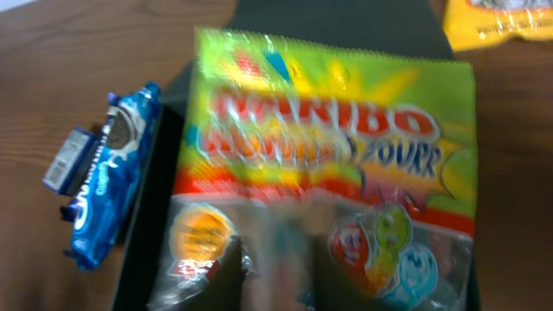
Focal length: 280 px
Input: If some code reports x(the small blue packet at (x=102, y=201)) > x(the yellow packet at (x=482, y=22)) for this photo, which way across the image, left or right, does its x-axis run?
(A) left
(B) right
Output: (A)
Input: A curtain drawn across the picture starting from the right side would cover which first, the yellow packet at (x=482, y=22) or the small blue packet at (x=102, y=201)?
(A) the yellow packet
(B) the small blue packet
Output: (A)
